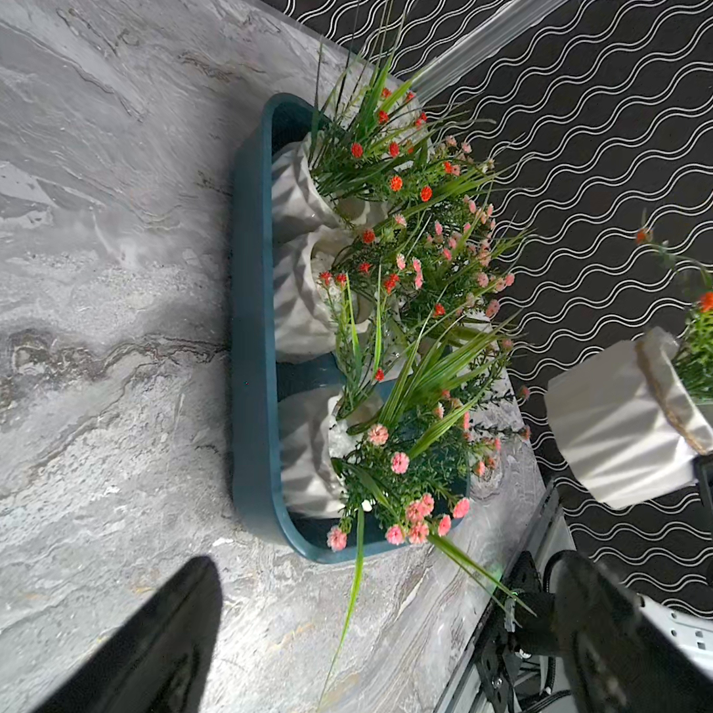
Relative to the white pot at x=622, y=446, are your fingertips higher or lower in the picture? lower
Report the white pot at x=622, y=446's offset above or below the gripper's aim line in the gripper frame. 9.8 cm down
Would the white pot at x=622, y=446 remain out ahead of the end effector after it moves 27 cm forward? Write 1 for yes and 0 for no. 0
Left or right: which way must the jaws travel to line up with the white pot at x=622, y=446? right
